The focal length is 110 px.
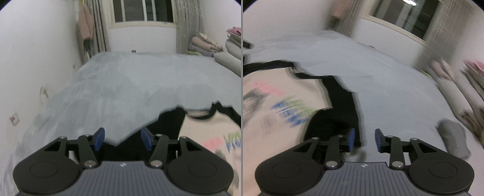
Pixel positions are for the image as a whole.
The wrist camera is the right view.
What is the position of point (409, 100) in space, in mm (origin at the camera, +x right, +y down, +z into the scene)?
(177, -17, 418)

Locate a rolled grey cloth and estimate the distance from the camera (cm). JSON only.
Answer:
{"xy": [453, 137], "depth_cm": 27.8}

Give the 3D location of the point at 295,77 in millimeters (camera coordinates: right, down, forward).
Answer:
(-185, -73, 254)

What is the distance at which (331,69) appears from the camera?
377 mm

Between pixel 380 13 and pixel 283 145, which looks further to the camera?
pixel 380 13

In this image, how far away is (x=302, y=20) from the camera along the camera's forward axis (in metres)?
1.14

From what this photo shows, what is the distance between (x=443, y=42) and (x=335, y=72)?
230.7 cm

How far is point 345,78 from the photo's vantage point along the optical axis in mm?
358

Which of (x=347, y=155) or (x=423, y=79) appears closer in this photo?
(x=347, y=155)

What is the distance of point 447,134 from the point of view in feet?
0.95

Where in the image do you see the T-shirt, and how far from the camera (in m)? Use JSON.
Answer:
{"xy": [288, 81], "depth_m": 0.232}

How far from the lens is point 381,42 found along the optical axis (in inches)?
78.13

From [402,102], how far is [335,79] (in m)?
0.24

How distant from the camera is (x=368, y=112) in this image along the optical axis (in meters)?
0.27

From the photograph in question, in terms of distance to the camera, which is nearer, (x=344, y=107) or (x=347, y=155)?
(x=347, y=155)

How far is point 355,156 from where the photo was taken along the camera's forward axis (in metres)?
0.17

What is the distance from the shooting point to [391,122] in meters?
0.27

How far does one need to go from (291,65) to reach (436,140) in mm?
502

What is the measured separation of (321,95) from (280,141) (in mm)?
141
